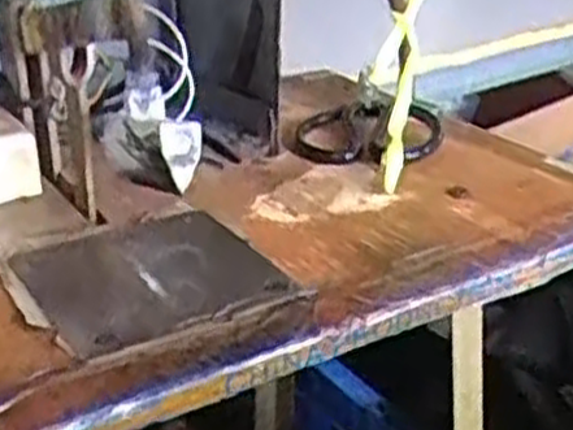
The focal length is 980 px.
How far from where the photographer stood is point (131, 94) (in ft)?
1.623

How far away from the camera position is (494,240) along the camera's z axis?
56.8 cm

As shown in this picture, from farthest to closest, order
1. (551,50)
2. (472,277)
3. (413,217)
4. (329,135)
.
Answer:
(551,50), (329,135), (413,217), (472,277)

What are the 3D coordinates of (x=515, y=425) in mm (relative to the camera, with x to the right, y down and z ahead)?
(174, 160, 739)

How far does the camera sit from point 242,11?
2.321 ft

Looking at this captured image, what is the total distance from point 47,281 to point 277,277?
137mm

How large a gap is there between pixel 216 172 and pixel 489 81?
0.511 metres

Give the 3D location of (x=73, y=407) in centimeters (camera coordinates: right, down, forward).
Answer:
(-9.5, 8.6, 43.7)

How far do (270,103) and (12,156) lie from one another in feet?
0.614

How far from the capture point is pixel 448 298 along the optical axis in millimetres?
516

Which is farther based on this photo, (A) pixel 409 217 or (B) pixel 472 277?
(A) pixel 409 217

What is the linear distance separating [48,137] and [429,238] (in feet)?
0.921

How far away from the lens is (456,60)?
3.540ft

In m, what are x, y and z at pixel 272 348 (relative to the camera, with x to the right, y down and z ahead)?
(-0.007, 0.066, 0.480)

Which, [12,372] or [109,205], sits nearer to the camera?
[12,372]

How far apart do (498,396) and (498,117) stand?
0.540m

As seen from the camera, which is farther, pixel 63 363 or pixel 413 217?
pixel 413 217

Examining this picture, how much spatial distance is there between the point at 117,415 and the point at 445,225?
0.247 metres

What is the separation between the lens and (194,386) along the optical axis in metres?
0.454

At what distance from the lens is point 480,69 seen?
1070 millimetres

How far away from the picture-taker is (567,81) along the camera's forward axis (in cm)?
124.4

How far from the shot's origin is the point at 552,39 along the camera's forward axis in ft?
3.513

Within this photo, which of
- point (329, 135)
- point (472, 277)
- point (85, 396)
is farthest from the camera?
point (329, 135)
